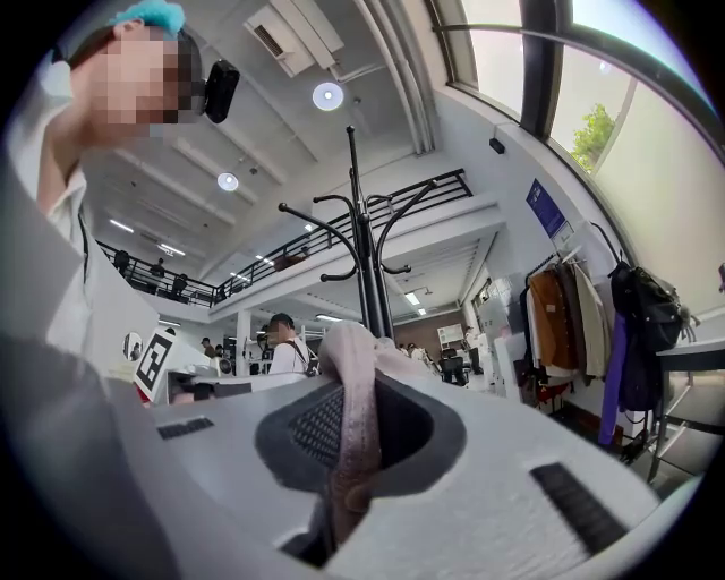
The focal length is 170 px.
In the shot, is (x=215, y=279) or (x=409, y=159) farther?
(x=215, y=279)

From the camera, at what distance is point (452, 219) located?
6.679ft

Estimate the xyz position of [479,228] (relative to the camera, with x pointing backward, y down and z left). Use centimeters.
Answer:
(-186.0, -70.2, -145.5)

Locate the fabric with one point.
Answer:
[354, 419]

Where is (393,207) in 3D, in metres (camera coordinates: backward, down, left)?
(-2.752, -1.297, -0.509)

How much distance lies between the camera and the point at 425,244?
2126 millimetres

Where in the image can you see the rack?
[366, 245]

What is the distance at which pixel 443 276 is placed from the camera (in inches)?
150.36

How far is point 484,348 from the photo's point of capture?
11.400 ft

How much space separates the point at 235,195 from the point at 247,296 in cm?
362.8

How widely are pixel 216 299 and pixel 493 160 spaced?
790.1 centimetres

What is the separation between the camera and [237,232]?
5152 millimetres

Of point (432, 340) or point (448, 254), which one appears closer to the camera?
point (448, 254)

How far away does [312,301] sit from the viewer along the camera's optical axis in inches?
165.50

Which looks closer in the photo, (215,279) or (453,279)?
(453,279)

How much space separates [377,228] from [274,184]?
4.055 meters

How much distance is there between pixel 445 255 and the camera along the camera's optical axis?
2.908 meters

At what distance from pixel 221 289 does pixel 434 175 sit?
710.7 centimetres

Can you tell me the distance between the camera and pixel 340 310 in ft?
16.766
